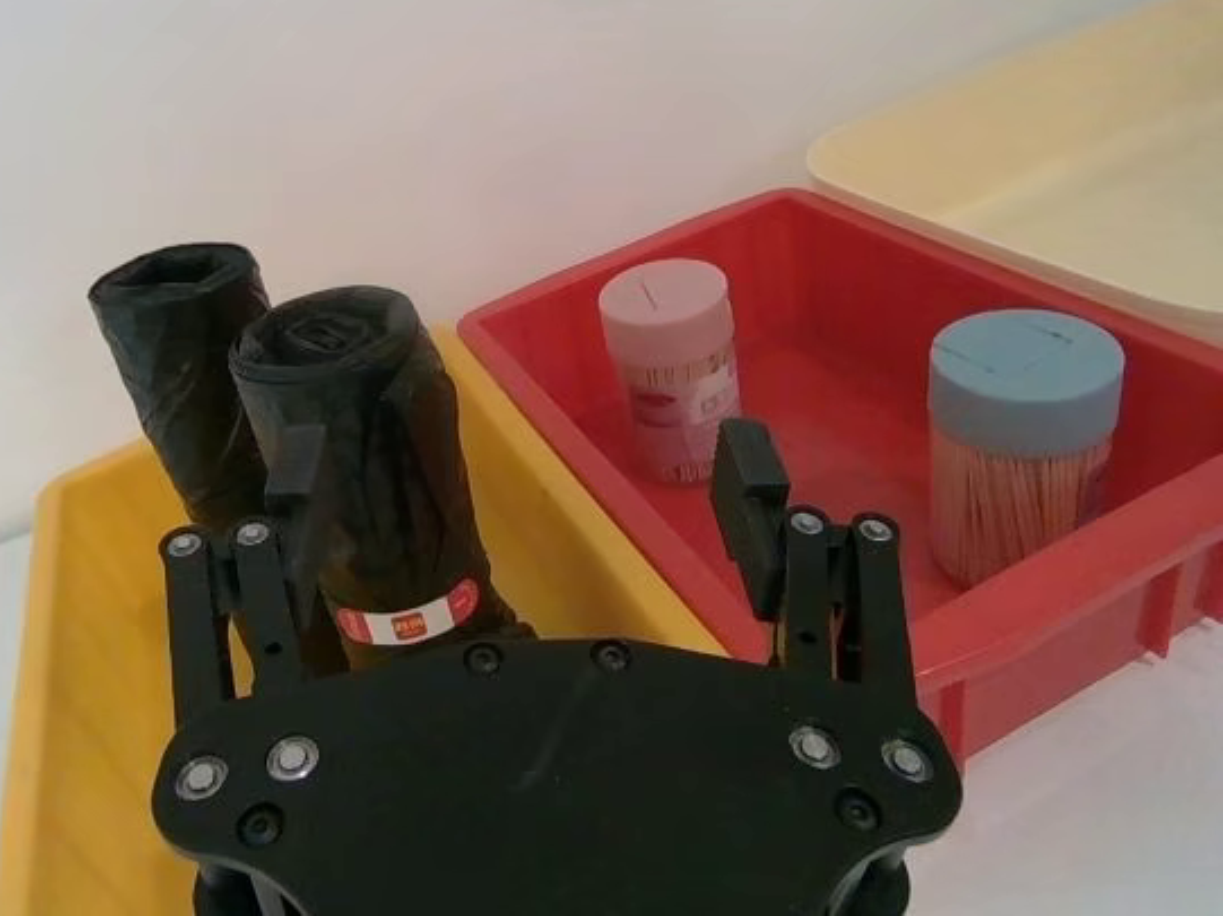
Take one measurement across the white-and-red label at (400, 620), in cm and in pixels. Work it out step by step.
Real span ≈ 3.4 cm
Endpoints: (345, 634), (477, 603)
Span in pixels = √((477 − 345)² + (634 − 603)²) = 136 px
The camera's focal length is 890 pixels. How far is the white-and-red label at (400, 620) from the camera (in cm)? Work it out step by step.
Depth = focal length × real span / span in pixels = 890 × 3.4 / 136 = 22.2 cm
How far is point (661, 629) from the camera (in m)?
0.224
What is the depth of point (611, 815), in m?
0.100
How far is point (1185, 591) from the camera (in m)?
0.259
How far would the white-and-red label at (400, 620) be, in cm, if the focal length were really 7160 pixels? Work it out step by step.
Depth = focal length × real span / span in pixels = 7160 × 3.4 / 136 = 179.0 cm
